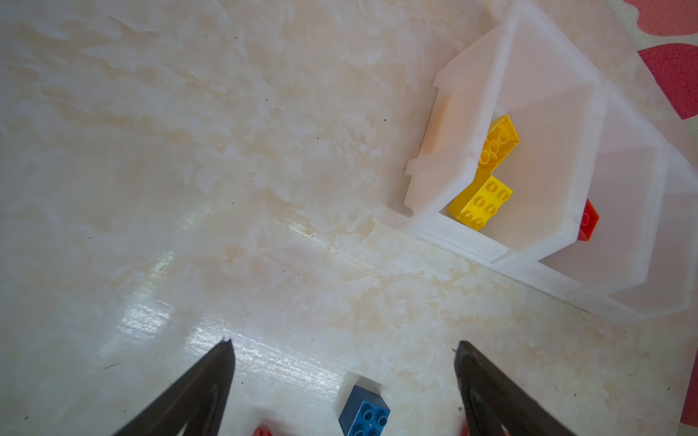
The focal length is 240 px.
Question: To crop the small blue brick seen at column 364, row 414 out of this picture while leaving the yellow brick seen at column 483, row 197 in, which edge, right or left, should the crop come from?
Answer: left

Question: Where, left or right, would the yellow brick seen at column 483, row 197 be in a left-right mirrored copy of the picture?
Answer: left

